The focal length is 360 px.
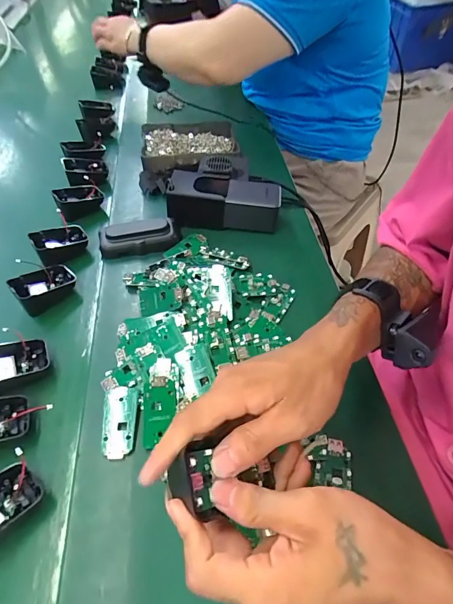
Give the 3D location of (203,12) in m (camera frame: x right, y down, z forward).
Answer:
(-0.055, -0.672, 0.833)

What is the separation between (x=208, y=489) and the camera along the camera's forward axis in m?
0.222

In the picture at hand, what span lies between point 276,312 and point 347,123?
536 mm

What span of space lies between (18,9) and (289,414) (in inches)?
83.53

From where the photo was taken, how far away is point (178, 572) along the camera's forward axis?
10.82 inches

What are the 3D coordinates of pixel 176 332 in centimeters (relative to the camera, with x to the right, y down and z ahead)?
(-5.1, 3.1, 37.3)

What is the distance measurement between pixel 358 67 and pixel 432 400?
0.641 m

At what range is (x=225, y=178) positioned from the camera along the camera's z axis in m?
0.521

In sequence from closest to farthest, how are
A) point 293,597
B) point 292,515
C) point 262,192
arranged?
point 293,597 < point 292,515 < point 262,192

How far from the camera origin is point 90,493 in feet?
1.014

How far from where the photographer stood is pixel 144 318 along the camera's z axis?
403mm

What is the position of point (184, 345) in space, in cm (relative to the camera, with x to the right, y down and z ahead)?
(-4.3, 4.4, 37.1)

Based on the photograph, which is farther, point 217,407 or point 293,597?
point 217,407

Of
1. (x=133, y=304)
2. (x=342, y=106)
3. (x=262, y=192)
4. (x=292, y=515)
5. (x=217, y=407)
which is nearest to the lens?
(x=292, y=515)

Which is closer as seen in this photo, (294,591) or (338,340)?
(294,591)

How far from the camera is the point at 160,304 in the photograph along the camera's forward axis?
410 mm

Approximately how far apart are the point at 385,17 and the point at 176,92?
41.0 centimetres

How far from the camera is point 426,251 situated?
34.5 centimetres

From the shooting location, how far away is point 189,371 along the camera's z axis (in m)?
0.357

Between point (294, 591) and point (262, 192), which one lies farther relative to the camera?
point (262, 192)

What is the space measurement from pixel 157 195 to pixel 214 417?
421 mm

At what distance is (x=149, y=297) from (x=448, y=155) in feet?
1.039

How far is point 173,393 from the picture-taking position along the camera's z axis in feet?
1.152
